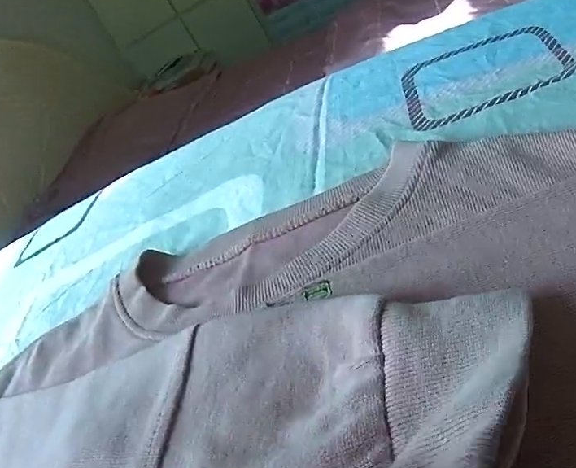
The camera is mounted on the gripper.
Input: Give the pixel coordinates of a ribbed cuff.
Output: column 464, row 380
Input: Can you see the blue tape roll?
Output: no
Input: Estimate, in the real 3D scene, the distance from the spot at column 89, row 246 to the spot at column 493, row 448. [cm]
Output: 42.5
